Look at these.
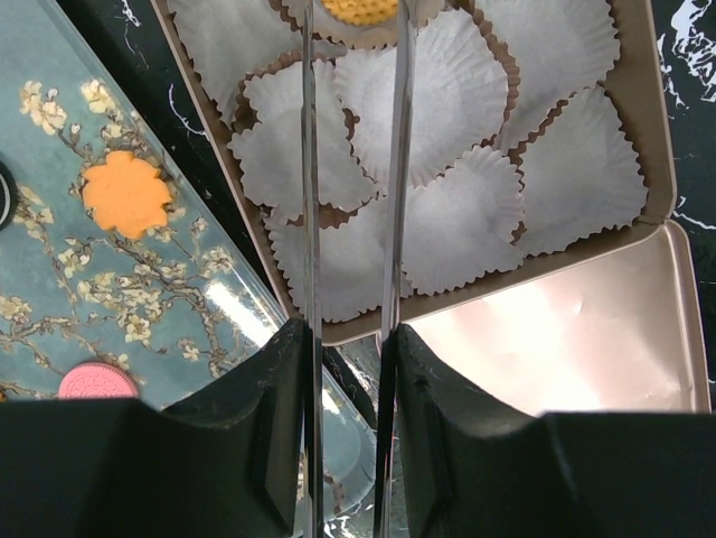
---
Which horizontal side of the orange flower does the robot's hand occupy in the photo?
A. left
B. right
B.
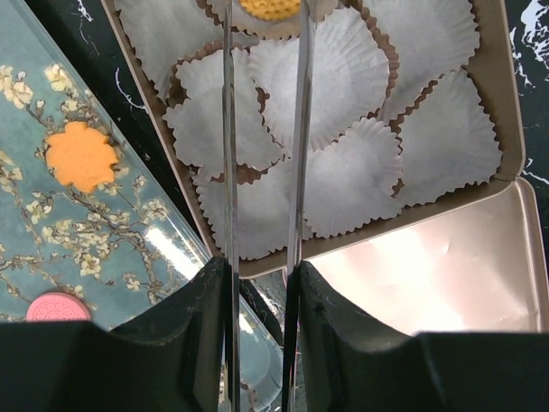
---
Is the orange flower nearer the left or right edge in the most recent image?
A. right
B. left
B.
